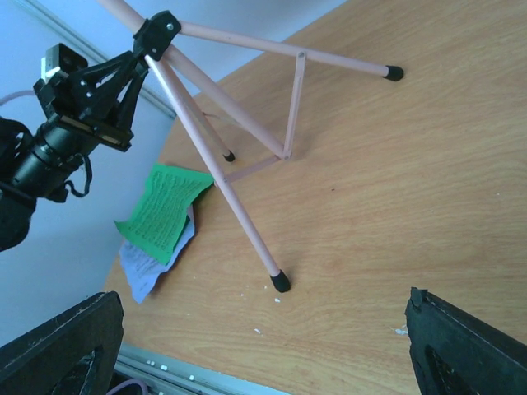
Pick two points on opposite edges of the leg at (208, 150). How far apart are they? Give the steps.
Real size ≈ 30.0 cm
Edges: (158, 62), (288, 290)
Apparent size = √((288 - 158)² + (290 - 62)²) = 262 px
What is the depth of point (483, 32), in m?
0.392
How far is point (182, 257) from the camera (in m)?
0.605
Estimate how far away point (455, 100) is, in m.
0.373
